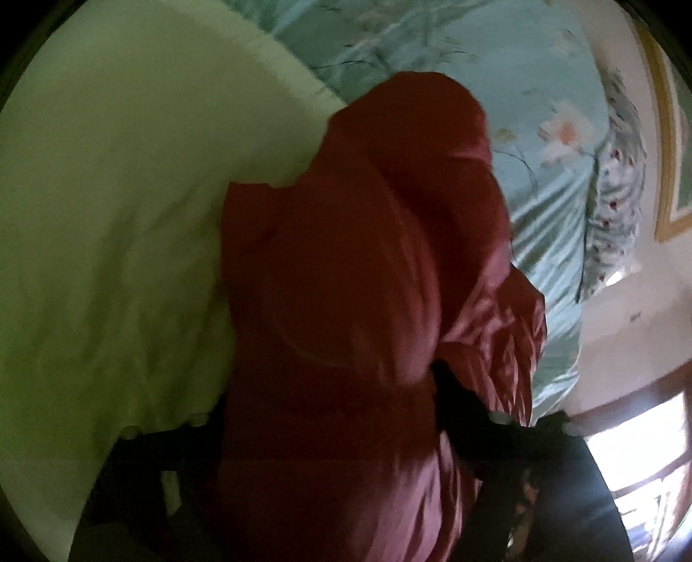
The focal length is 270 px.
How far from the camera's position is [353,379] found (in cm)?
7.0

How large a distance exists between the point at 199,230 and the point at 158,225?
0.066 feet

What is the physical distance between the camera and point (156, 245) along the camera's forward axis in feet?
0.292

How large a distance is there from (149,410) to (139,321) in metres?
0.033

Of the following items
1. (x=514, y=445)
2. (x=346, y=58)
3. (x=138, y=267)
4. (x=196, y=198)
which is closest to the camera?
(x=514, y=445)

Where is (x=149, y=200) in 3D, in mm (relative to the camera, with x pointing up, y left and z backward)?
(39, 90, -91)

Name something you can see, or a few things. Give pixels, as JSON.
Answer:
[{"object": "teal floral sheet", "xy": [497, 86]}, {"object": "window", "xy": [639, 449]}, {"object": "puffy red jacket", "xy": [346, 302]}, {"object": "patterned pillow", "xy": [614, 181]}, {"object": "pale green blanket", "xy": [107, 215]}]

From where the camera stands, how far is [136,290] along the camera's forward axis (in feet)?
0.254

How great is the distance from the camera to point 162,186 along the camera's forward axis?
98mm

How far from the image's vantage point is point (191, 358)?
0.284 ft

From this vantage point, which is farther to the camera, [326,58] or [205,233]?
[326,58]

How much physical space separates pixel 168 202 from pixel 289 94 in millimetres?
157

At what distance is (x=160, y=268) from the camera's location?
0.087 metres

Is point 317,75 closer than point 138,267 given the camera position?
No

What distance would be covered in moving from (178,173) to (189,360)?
0.298 ft

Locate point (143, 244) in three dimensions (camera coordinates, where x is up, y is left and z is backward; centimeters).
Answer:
(1.8, 8.4, -8.5)

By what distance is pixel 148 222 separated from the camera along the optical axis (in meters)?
0.089

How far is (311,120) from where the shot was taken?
0.195m
